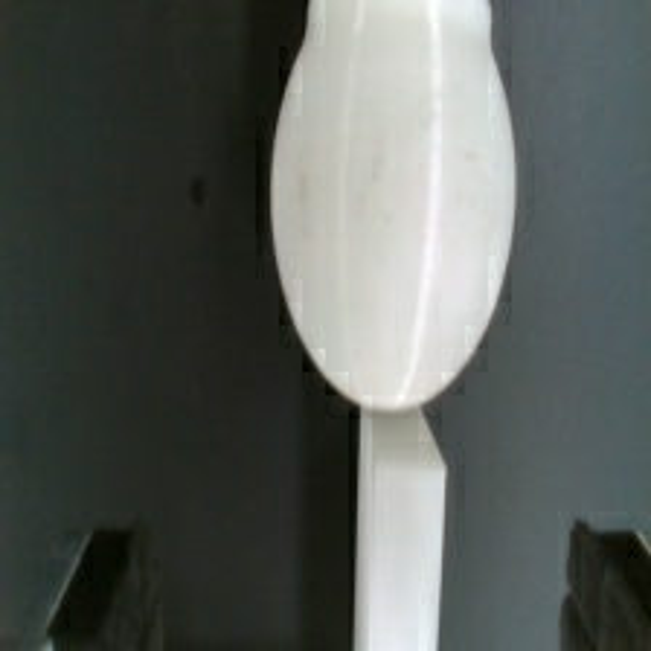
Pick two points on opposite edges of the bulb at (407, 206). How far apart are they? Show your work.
True size ~ 5.6 cm
Endpoints: (271, 206), (512, 206)
Apparent size = 512 - 271 = 241 px
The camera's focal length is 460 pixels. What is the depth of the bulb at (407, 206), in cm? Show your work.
Distance = focal length * true size / apparent size = 460 * 5.6 / 241 = 10.7 cm
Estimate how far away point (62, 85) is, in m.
0.140
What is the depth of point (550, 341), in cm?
16.2
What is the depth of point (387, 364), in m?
0.108
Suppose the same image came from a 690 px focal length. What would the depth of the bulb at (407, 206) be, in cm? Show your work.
Distance = focal length * true size / apparent size = 690 * 5.6 / 241 = 16.0 cm
